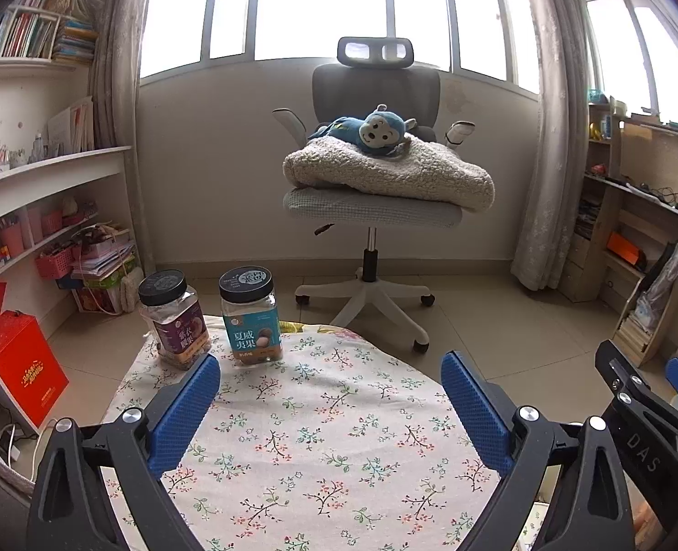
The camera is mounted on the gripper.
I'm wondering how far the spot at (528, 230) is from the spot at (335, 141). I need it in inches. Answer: 43.8 in
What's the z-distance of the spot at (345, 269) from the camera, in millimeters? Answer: 1407 mm
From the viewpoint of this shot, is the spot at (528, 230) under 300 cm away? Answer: yes
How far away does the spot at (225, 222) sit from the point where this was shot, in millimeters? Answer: 1253 mm
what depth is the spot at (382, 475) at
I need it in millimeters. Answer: 298 mm
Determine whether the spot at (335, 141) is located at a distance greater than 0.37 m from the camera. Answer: yes
